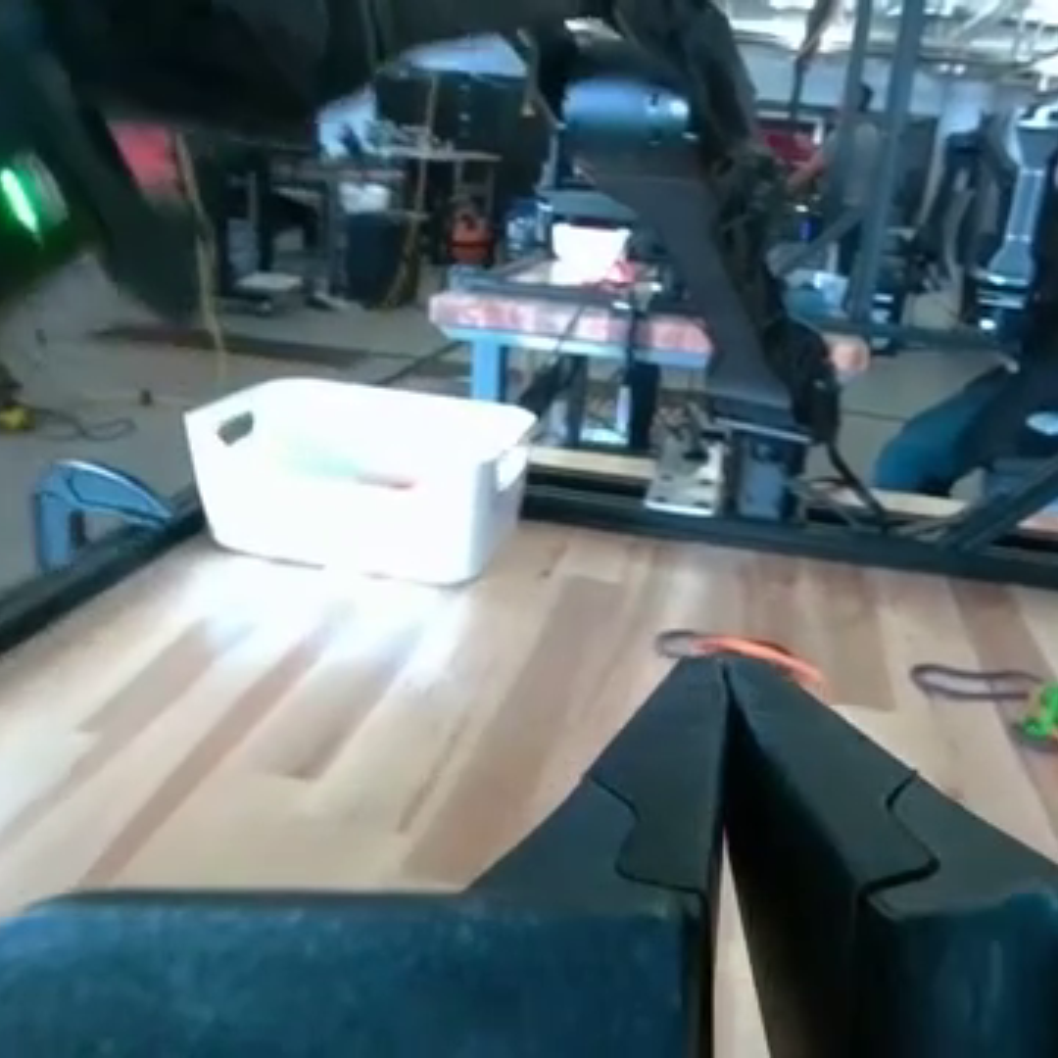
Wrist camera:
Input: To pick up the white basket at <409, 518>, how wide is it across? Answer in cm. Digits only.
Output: 20.0
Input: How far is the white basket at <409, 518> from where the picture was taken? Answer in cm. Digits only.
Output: 56.8
